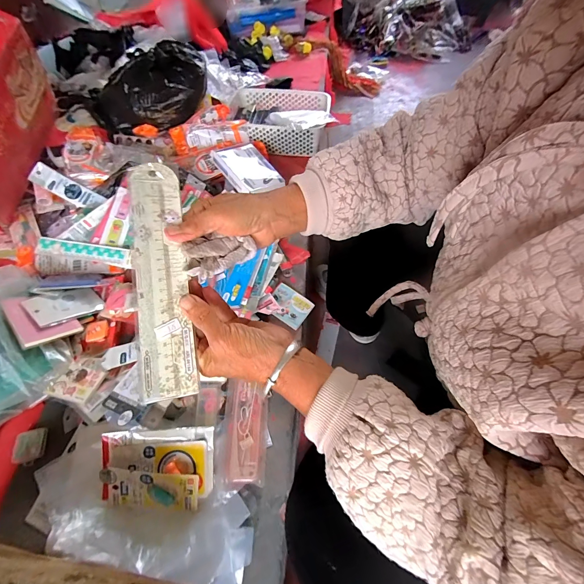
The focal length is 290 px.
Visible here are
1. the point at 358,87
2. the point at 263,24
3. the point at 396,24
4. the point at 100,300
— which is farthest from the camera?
the point at 396,24

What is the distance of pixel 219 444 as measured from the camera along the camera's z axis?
467 millimetres

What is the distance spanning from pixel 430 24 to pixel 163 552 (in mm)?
2371

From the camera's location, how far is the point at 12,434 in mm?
496

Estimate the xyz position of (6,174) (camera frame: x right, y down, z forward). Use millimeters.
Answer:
(-628, -257, 639)

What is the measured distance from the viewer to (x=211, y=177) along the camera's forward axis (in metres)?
0.77

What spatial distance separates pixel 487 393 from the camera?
166mm

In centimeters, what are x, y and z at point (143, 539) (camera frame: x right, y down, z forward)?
(-21.4, 35.8, 42.1)

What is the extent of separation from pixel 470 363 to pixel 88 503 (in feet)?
1.80

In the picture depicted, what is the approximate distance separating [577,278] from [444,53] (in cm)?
203.5

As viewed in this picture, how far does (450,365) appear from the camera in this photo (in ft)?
0.70

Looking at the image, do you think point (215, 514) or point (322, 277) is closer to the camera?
point (215, 514)

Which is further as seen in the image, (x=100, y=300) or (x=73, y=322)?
(x=100, y=300)

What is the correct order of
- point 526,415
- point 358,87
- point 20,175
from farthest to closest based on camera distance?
point 358,87, point 20,175, point 526,415

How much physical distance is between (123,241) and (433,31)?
6.507 feet

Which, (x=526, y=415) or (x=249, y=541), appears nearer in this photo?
(x=526, y=415)

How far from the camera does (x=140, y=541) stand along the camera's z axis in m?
0.42

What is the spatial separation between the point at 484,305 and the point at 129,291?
24.79 inches

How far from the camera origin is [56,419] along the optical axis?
1.653ft

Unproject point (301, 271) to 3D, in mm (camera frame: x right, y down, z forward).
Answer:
(22, -46, 659)

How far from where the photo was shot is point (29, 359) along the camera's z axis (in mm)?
490

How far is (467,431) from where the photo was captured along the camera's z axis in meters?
0.22

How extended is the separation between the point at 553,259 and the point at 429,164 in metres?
0.19
